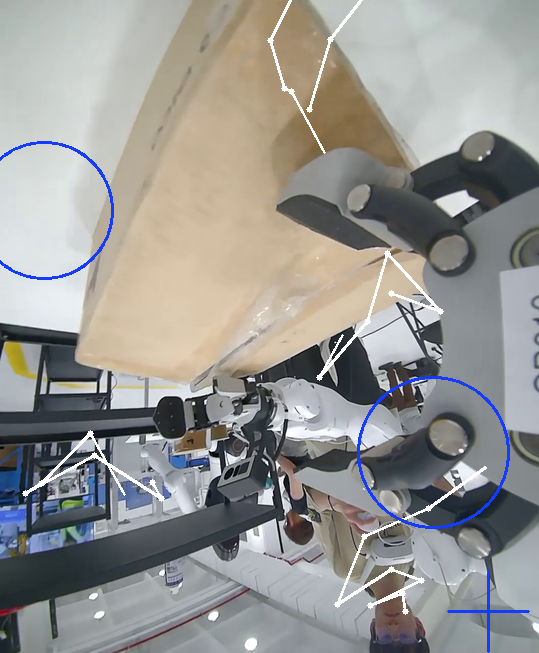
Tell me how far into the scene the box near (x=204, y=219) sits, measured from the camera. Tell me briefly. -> I'd estimate 4.7 inches.
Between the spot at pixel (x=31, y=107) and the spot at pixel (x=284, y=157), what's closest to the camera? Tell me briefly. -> The spot at pixel (x=284, y=157) sits closer.
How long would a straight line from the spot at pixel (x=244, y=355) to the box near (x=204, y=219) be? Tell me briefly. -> About 6.8 inches apart.
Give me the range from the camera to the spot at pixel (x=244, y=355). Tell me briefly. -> It's 10.7 inches away.
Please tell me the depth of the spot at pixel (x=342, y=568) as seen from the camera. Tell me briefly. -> Depth: 29.8 inches.
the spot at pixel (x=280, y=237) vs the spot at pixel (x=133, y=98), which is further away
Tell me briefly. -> The spot at pixel (x=133, y=98).
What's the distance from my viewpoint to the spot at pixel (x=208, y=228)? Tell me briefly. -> Depth: 4.9 inches.
